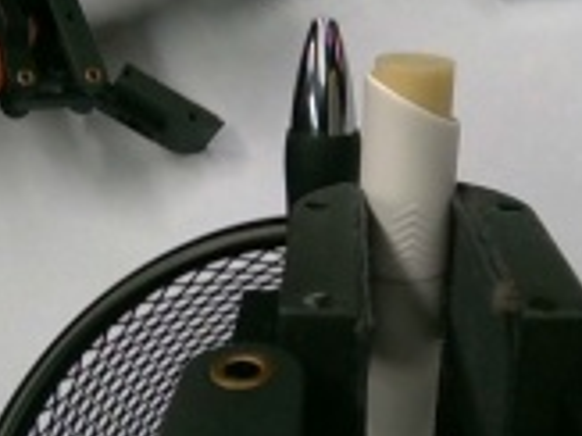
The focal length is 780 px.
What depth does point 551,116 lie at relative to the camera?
0.833 ft

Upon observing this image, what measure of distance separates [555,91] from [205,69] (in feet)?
0.457

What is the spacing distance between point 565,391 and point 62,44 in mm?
227

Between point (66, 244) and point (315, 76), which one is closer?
point (315, 76)

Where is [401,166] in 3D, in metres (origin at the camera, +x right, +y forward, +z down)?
(0.014, 0.094, -0.006)

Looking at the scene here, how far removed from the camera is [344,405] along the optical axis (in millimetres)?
75

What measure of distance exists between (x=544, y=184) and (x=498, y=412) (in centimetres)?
17.6

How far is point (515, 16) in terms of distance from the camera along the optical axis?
28.7 cm

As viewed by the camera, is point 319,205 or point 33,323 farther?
point 33,323

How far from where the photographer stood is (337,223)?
91 millimetres

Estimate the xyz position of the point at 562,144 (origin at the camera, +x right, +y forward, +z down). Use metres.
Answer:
(0.088, 0.246, -0.024)

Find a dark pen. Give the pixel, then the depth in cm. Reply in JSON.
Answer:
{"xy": [323, 91], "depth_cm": 9.7}

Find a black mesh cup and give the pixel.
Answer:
(126, 359)

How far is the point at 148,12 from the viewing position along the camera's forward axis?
1.159ft

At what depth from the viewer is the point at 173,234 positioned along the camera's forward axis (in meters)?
0.270

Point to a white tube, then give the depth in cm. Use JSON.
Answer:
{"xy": [412, 173], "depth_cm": 9.4}

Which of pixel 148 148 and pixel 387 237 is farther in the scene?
pixel 148 148

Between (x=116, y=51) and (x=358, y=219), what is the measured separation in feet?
0.900

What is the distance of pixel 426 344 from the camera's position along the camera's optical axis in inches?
3.86

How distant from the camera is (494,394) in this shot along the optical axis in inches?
3.01
